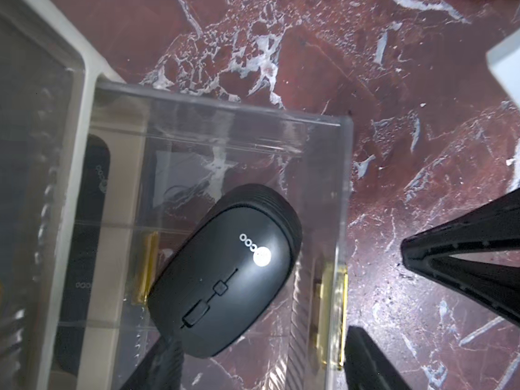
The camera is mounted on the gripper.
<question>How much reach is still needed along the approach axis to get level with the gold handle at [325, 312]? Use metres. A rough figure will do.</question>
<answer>Around 0.04 metres</answer>
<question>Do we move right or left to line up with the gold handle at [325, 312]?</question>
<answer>Right</answer>
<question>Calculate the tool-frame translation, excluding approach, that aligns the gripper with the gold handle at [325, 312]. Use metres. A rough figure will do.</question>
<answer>0.03 metres to the right and 0.03 metres down</answer>
